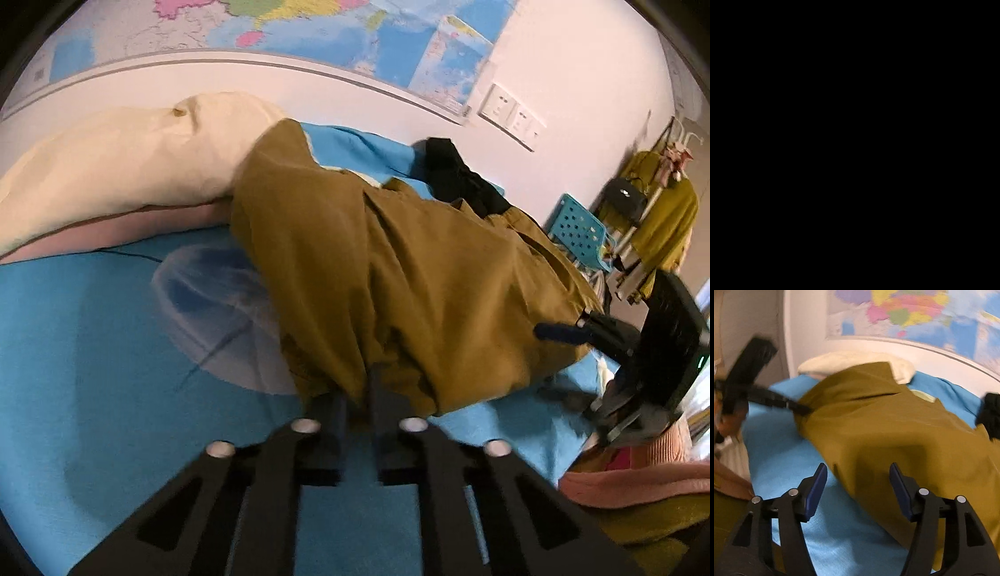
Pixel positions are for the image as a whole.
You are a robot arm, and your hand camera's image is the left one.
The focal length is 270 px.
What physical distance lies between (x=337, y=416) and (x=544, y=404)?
229 millimetres

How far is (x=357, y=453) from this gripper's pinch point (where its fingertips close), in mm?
49

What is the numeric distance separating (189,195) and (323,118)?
303 mm

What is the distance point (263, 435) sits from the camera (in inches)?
4.90

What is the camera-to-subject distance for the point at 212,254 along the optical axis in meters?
0.18

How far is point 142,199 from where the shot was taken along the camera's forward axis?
133mm

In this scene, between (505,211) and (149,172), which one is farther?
(505,211)

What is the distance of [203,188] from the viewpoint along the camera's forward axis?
0.537ft

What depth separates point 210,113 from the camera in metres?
0.18

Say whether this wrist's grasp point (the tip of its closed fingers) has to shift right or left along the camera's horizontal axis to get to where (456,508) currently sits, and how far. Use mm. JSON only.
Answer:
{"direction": "right", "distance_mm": 22}

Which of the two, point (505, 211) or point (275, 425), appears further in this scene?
point (505, 211)

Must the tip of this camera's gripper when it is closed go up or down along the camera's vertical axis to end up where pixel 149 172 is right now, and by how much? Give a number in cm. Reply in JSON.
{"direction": "up", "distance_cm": 12.4}

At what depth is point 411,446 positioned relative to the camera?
70 millimetres

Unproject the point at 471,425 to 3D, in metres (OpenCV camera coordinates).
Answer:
(0.082, 0.088, 0.164)

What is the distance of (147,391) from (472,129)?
0.62 meters

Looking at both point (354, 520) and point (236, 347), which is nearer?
point (354, 520)

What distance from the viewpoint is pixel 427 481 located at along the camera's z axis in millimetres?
54

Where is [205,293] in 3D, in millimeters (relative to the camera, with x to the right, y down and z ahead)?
(-98, -5, 162)

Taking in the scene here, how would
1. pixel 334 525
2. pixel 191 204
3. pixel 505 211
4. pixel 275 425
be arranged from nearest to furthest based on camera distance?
1. pixel 334 525
2. pixel 275 425
3. pixel 191 204
4. pixel 505 211

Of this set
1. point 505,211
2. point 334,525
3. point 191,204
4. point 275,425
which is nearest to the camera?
point 334,525

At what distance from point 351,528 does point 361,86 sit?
507mm

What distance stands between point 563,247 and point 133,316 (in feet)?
3.69

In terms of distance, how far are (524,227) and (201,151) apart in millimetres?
469

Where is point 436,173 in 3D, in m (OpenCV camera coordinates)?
(0.146, -0.227, 0.429)

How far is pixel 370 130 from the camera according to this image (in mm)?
403

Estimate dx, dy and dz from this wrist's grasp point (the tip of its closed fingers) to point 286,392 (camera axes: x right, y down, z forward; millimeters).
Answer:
(-37, 17, 14)

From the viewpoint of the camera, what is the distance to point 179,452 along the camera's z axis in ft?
0.32
